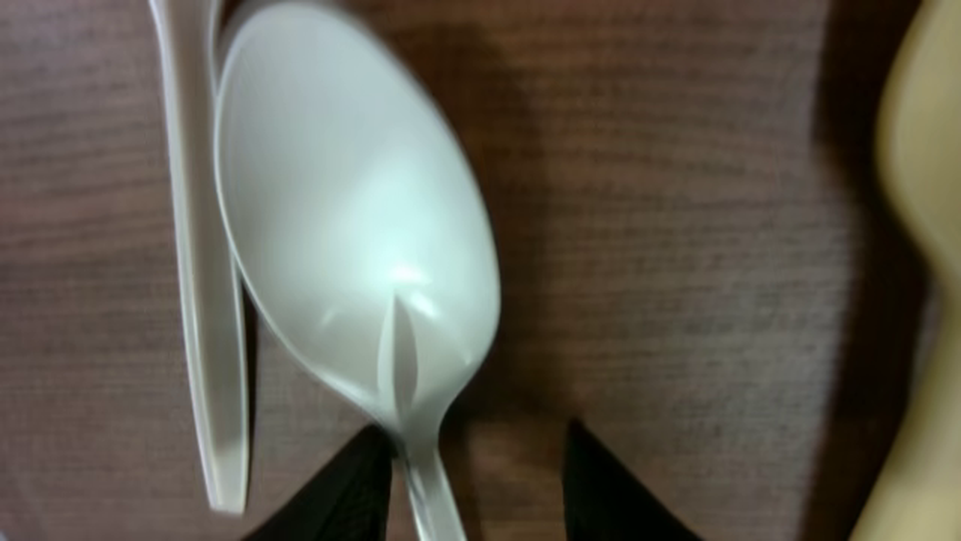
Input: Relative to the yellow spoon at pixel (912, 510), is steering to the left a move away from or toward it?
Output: Away from.
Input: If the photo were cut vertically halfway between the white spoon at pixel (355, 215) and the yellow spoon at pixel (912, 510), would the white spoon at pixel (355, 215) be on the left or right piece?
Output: Left.
